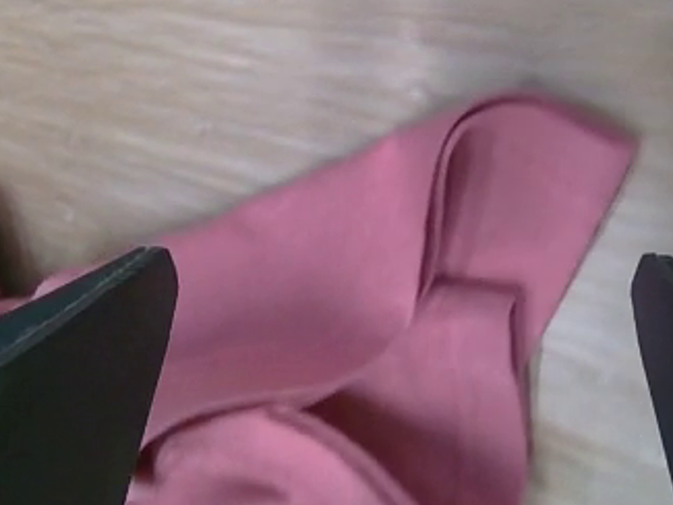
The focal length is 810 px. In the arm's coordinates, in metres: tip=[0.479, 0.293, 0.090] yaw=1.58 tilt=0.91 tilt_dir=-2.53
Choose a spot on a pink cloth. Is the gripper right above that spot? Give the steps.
Pink cloth: pixel (324, 501)
Where the gripper would land: (550, 208)
Gap right in the image ≈ -0.048 m
Gap up in the image ≈ -0.082 m
Image right, in the arm's axes = (cos(yaw), sin(yaw)) = (cos(1.58), sin(1.58)) = (-0.009, 1.000)
Image up, in the arm's axes = (-sin(yaw), cos(yaw)) = (-1.000, -0.009)
Move = gap right × image right + gap up × image up = -0.048 × (-0.009, 1.000) + (-0.082) × (-1.000, -0.009) = (0.082, -0.047) m
Goal = tip + move = (0.479, 0.293) + (0.082, -0.047) = (0.561, 0.246) m
Length of the move = √(0.082² + (-0.047)²) = 0.095 m
Lined up (within 0.02 m)? 0.095 ≥ 0.02, so no
